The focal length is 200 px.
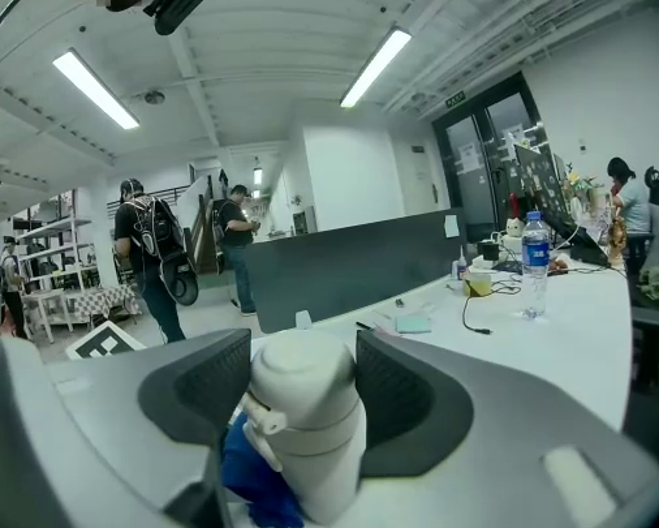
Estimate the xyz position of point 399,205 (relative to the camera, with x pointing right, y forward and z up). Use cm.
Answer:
(111.0, 296.8, 89.7)

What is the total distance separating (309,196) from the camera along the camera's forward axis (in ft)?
8.639

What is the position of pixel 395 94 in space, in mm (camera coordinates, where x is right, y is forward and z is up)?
(1119, 2392, 2581)

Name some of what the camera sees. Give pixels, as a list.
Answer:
- white drink container (305, 432)

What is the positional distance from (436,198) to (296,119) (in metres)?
2.755

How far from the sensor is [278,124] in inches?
110.15

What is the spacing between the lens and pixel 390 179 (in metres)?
2.861

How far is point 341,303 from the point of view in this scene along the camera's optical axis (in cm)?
55.7

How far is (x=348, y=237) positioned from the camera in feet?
1.753

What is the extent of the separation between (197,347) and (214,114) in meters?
3.320

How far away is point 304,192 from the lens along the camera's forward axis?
2.768 metres

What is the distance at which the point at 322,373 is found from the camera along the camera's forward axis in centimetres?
10.6

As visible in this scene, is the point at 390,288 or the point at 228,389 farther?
the point at 390,288

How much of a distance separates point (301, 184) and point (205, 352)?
3012 mm

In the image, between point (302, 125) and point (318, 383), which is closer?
point (318, 383)

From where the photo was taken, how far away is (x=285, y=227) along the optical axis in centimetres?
386.0

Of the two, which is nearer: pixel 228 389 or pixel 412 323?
pixel 228 389

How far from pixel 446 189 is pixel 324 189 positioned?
97.05 inches
